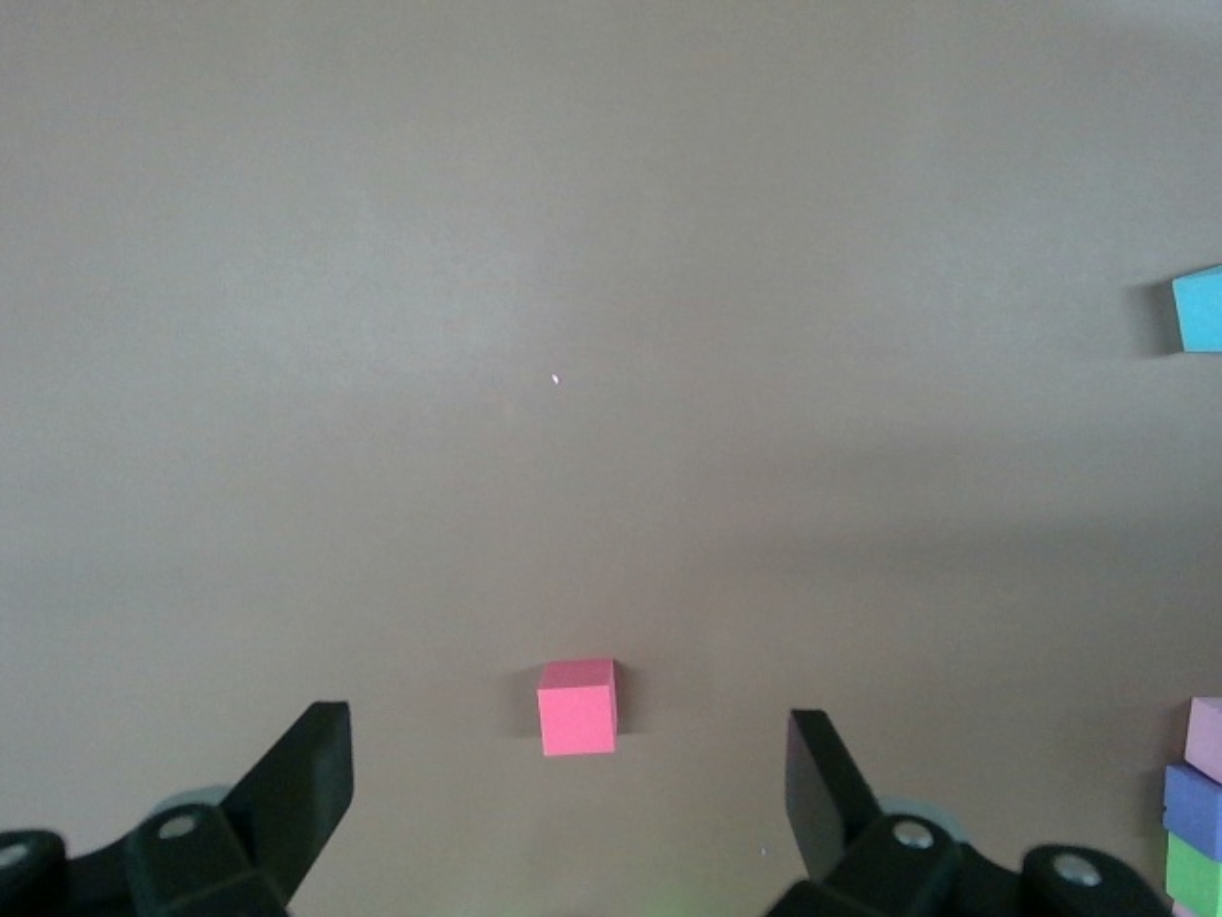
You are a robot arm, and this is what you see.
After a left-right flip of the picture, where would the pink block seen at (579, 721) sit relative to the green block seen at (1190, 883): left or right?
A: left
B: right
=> B
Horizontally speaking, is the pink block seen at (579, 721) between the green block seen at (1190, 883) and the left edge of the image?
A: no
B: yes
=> B
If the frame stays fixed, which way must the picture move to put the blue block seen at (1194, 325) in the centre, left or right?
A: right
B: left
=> B
